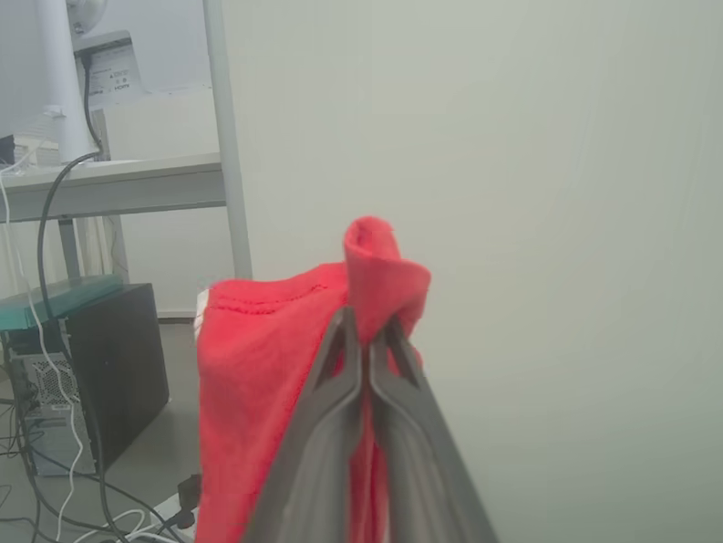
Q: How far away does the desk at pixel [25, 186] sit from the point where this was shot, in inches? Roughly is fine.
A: 29 inches
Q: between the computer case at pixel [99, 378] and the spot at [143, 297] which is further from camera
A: the spot at [143, 297]
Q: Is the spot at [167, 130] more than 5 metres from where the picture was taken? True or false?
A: false
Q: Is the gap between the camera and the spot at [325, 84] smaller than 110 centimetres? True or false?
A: true
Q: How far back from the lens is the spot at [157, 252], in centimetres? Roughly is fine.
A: 285 centimetres
